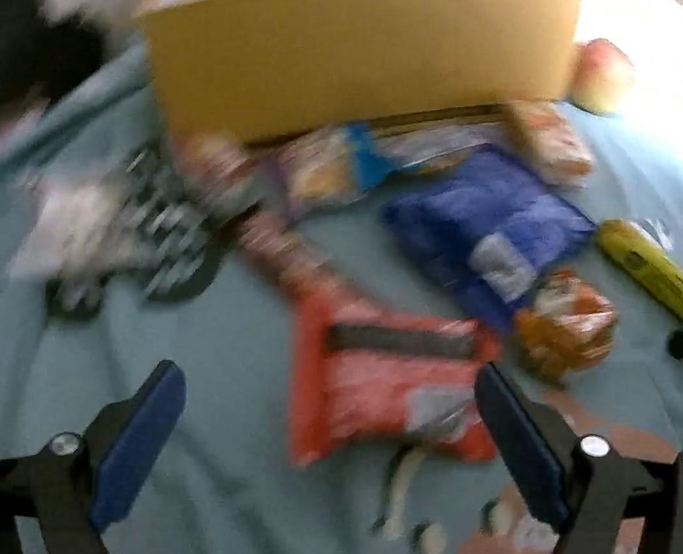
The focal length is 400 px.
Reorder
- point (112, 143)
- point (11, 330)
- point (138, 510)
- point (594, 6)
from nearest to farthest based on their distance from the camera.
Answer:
1. point (138, 510)
2. point (11, 330)
3. point (112, 143)
4. point (594, 6)

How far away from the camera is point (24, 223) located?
223mm

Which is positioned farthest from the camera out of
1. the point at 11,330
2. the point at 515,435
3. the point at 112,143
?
the point at 112,143

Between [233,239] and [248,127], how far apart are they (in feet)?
0.267

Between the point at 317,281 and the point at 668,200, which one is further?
the point at 668,200

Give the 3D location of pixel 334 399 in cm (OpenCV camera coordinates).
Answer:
(-0.2, 4.3, 13.5)

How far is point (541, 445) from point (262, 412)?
11.8 centimetres

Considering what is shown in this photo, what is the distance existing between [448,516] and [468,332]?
76 mm

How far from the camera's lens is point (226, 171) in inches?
8.49

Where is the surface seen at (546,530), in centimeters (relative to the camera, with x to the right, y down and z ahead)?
(8.5, 10.6, 12.4)

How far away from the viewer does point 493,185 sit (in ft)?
0.656

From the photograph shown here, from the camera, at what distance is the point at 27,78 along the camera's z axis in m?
0.293

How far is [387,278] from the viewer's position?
20.4 cm

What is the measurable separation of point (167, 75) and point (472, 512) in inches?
10.65

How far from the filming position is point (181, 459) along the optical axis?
0.145 meters

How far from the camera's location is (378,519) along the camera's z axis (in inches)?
5.24

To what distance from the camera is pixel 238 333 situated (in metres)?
0.185

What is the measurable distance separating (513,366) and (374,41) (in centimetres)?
20.3

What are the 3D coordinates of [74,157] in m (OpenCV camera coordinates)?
(-0.216, -0.095, 0.261)

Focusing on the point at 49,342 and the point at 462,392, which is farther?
the point at 49,342

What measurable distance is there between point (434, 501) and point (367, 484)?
0.028 metres

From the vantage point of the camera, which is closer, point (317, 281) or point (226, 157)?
point (317, 281)

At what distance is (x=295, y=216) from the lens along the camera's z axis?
230 mm
